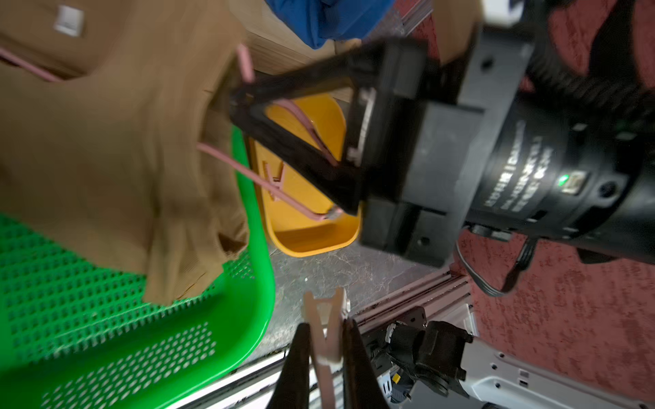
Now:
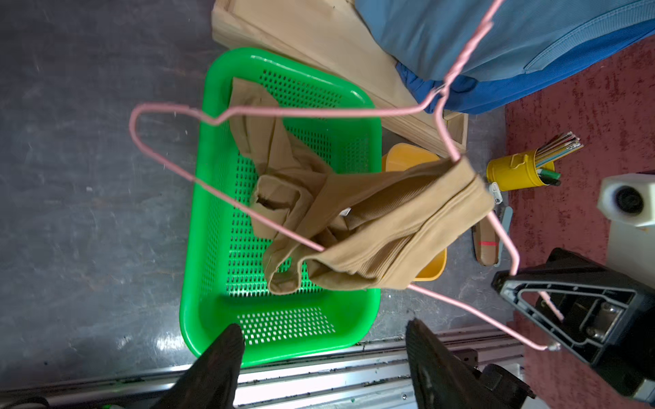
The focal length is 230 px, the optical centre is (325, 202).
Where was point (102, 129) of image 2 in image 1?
out of view
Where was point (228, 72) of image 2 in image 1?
out of view
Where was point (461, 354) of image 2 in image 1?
[407, 316]
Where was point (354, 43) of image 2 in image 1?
out of view
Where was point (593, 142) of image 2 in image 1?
hidden
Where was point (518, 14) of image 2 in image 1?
out of view
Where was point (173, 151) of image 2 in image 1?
out of view
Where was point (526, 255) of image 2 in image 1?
hidden
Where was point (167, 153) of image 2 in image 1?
out of view
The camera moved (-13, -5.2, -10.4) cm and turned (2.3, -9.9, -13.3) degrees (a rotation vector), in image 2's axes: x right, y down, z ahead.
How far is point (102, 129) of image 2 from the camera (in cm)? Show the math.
Match in image 1: out of view, so can't triangulate
Estimated depth: about 31.0 cm
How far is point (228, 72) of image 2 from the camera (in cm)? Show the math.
Match in image 1: out of view, so can't triangulate
Estimated depth: about 30.1 cm
